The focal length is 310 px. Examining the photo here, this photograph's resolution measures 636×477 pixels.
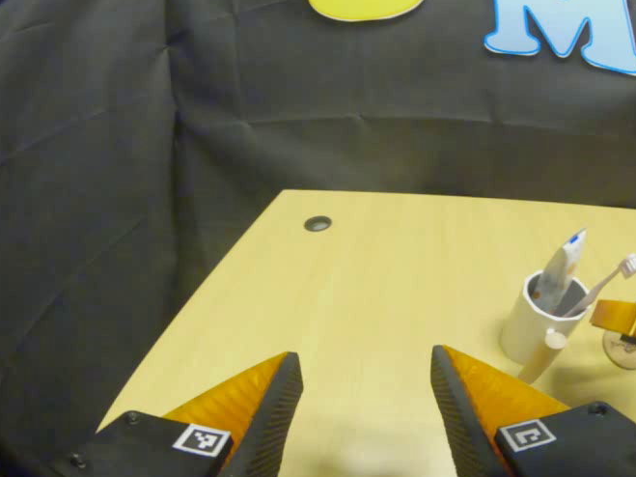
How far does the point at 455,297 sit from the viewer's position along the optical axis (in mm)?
448

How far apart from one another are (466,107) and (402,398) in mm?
662

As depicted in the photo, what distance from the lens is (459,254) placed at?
535mm

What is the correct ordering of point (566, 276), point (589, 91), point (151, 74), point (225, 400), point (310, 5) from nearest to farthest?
point (225, 400), point (566, 276), point (589, 91), point (310, 5), point (151, 74)

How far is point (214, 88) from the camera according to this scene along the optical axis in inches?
30.94

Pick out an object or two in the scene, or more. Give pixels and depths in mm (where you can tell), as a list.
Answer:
- toothpaste (560, 264): 244 mm
- desk (364, 297): 484 mm
- toothbrush (630, 265)
- white cup (533, 325): 274 mm

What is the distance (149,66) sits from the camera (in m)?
0.684

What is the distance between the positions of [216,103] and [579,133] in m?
0.991

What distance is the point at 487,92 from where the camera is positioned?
1.760ft

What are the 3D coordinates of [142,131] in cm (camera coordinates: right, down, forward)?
(-52.7, -33.8, 74.8)

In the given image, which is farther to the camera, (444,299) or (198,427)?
(444,299)

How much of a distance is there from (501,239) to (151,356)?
0.684m

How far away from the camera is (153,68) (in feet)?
2.310

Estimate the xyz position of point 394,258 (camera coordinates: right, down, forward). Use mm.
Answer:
(140, 42, 556)

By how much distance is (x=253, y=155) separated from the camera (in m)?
0.888

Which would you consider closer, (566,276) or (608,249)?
(566,276)

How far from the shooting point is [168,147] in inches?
33.82

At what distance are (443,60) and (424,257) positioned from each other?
0.493 metres
